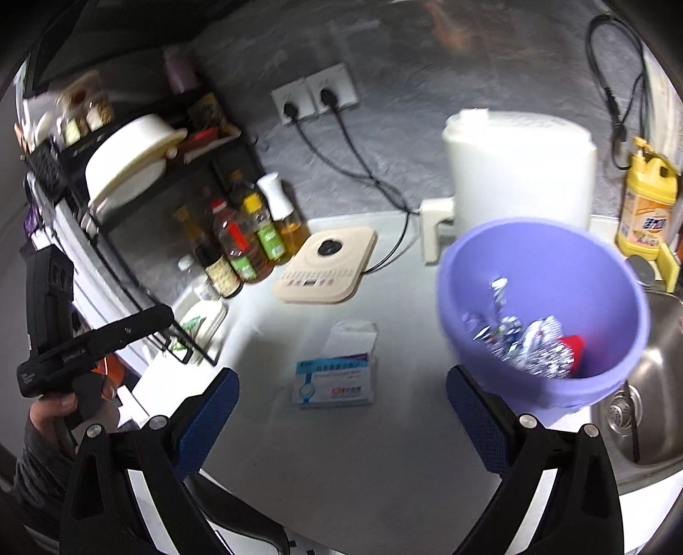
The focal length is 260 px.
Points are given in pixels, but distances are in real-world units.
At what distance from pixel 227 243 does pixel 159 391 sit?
0.367m

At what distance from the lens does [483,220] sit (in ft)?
0.871

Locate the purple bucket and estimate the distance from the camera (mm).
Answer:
(550, 273), 225 mm

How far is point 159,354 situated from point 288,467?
479mm

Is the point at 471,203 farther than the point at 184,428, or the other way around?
the point at 471,203

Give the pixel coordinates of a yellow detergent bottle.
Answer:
(646,205)

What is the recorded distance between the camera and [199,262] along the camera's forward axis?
54.2 centimetres

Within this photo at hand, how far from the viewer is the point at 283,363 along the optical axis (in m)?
0.406

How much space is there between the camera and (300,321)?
46.6 centimetres

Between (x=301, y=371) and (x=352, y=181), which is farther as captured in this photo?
(x=352, y=181)

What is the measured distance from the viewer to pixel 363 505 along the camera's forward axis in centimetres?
21.4

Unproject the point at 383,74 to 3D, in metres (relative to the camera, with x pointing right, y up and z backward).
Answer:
(0.075, 0.390, -0.345)

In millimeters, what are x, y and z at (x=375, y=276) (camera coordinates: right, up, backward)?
(63, 30, -496)

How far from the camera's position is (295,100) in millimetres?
426

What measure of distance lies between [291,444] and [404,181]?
508 millimetres

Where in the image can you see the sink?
(653, 385)

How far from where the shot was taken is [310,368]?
1.139 feet

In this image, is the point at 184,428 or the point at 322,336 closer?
the point at 184,428

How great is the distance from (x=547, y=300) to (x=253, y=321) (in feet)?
1.659

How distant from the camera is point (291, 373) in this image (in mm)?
383
